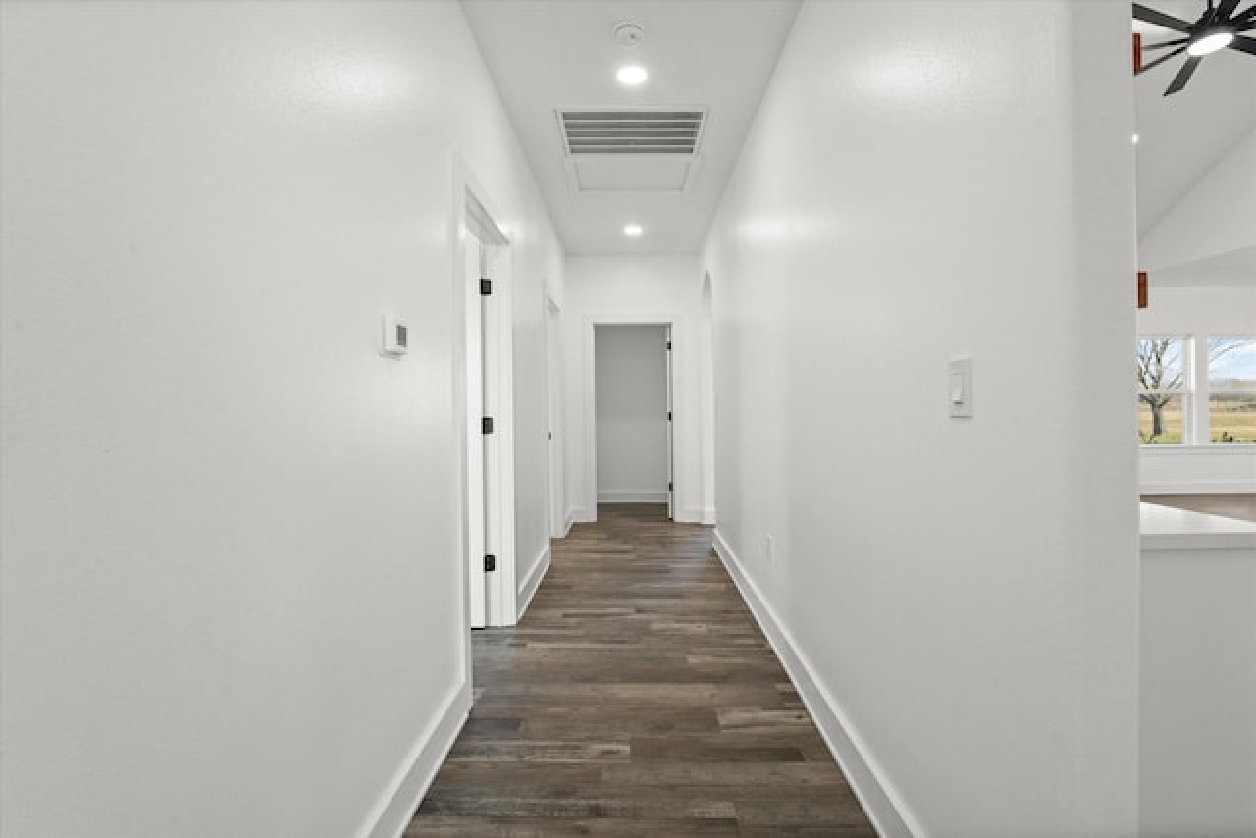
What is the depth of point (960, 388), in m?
1.265
